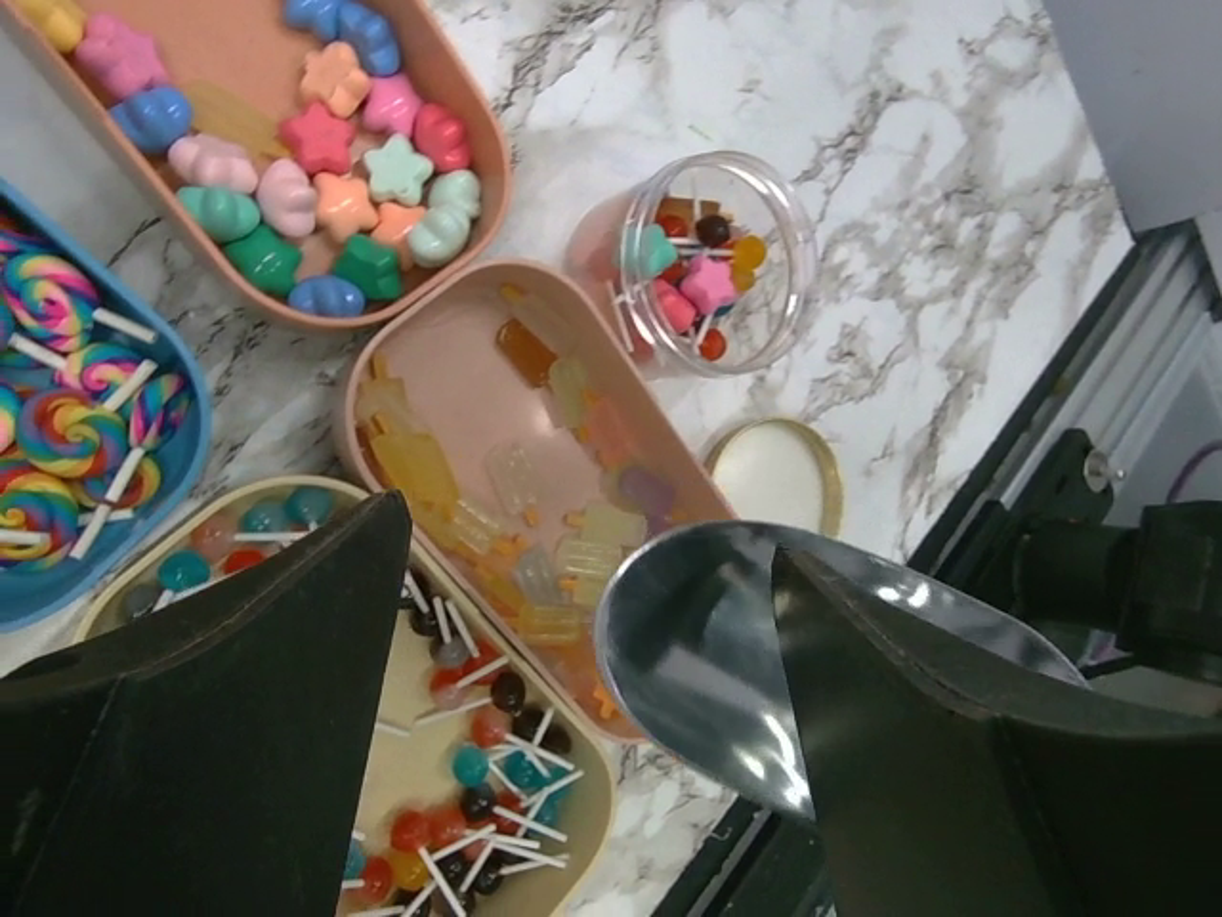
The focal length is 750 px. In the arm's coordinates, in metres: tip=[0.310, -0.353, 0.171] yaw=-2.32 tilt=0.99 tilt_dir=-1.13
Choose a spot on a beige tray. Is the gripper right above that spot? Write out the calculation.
Beige tray: pixel (388, 749)
Spot straight below the gripper: (430, 528)
Error right in the image ≈ -0.004 m
Error up in the image ≈ -0.085 m
Image right, in the arm's axes = (cos(yaw), sin(yaw)) = (cos(-2.32), sin(-2.32)) = (-0.681, -0.732)
Image up, in the arm's axes = (-sin(yaw), cos(yaw)) = (0.732, -0.681)
Move = error right · image right + error up · image up = -0.004 · (-0.681, -0.732) + (-0.085) · (0.732, -0.681) = (-0.059, 0.061) m
New position = tip + move = (0.310, -0.353) + (-0.059, 0.061) = (0.251, -0.292) m
Length of the move = √((-0.059)² + 0.061²) = 0.085 m
Lined up (within 0.02 m)? 0.085 ≥ 0.02, so no
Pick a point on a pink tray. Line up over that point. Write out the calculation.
Pink tray: pixel (468, 396)
Spot straight below the gripper: (430, 528)
Error right in the image ≈ 0.024 m
Error up in the image ≈ 0.047 m
Image right, in the arm's axes = (cos(yaw), sin(yaw)) = (cos(-2.32), sin(-2.32)) = (-0.681, -0.732)
Image up, in the arm's axes = (-sin(yaw), cos(yaw)) = (0.732, -0.681)
Move = error right · image right + error up · image up = 0.024 · (-0.681, -0.732) + 0.047 · (0.732, -0.681) = (0.018, -0.050) m
New position = tip + move = (0.310, -0.353) + (0.018, -0.050) = (0.328, -0.403) m
Length of the move = √(0.018² + (-0.050)²) = 0.053 m
Lined up before moving (within 0.02 m)? 0.053 ≥ 0.02, so no
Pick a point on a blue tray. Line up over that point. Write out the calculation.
Blue tray: pixel (31, 597)
Spot straight below the gripper: (430, 528)
Error right in the image ≈ -0.107 m
Error up in the image ≈ -0.017 m
Image right, in the arm's axes = (cos(yaw), sin(yaw)) = (cos(-2.32), sin(-2.32)) = (-0.681, -0.732)
Image up, in the arm's axes = (-sin(yaw), cos(yaw)) = (0.732, -0.681)
Move = error right · image right + error up · image up = -0.107 · (-0.681, -0.732) + (-0.017) · (0.732, -0.681) = (0.060, 0.090) m
New position = tip + move = (0.310, -0.353) + (0.060, 0.090) = (0.370, -0.263) m
Length of the move = √(0.060² + 0.090²) = 0.108 m
Lined up before moving (within 0.02 m)? 0.108 ≥ 0.02, so no
